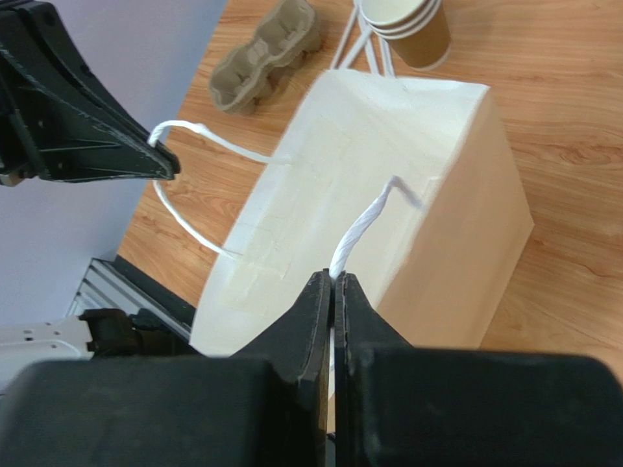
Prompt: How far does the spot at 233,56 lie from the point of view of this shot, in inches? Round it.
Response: That's 27 inches.

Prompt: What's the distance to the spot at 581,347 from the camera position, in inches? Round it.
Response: About 15 inches from the camera.

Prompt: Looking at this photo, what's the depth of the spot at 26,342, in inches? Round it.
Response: About 20 inches.

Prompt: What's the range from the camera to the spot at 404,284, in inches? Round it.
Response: About 9 inches from the camera.

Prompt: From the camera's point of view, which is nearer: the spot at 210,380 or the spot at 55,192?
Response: That's the spot at 210,380.

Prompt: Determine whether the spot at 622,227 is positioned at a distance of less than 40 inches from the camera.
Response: Yes.

